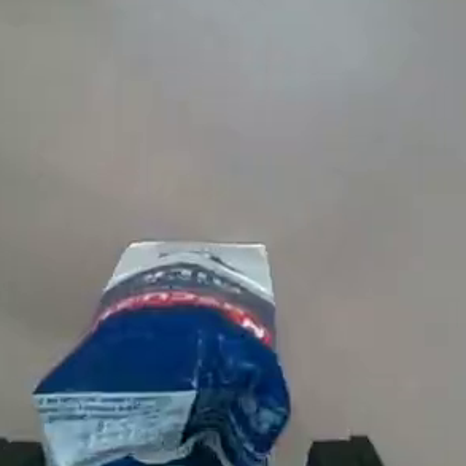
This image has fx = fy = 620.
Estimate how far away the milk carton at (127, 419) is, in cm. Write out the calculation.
Actual size: about 5.7 cm
Edges: (41, 419), (285, 421)
Apparent size = sqrt((285 - 41)^2 + (421 - 419)^2) = 244 px
Depth = focal length * actual size / apparent size = 620 * 5.7 / 244 = 14.5 cm
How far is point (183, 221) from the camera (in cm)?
33.3
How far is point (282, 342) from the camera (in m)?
0.35
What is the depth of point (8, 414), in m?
0.35
